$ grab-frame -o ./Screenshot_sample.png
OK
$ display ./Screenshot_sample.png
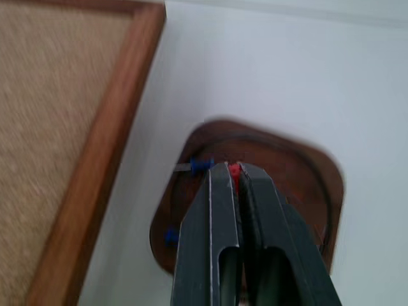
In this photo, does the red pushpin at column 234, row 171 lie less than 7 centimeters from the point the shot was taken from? No
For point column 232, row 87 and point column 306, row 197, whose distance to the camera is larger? point column 232, row 87
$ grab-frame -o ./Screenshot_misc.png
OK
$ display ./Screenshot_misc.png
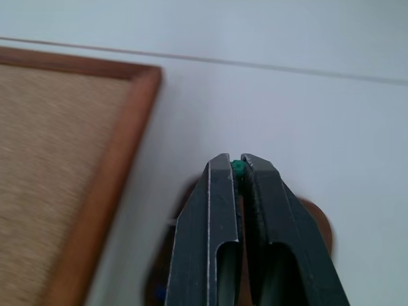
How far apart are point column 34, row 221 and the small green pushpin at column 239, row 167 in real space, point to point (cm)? 12.7
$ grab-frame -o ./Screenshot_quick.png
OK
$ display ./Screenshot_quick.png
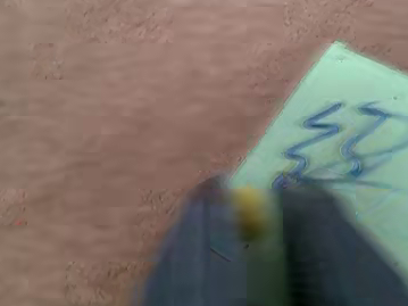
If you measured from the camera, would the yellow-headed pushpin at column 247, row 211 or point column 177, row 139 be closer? yellow-headed pushpin at column 247, row 211
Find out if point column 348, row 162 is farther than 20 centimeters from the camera No
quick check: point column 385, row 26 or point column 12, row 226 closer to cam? point column 12, row 226
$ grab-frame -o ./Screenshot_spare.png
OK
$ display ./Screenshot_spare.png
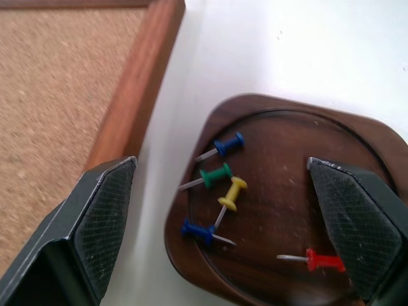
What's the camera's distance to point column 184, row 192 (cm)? 11.2
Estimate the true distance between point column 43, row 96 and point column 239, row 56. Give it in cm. 12.2
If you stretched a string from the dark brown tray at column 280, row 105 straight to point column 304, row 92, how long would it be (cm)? 2.3
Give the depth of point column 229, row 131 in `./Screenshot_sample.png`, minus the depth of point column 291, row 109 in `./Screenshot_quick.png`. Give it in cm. 3.1
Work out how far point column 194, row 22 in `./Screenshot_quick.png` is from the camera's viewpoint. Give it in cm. 14.5
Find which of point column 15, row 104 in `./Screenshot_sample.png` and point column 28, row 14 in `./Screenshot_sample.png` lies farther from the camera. point column 28, row 14 in `./Screenshot_sample.png`
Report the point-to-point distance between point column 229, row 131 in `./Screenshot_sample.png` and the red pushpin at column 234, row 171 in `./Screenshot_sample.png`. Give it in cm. 6.8
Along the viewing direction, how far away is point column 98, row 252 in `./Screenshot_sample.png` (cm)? 12.7
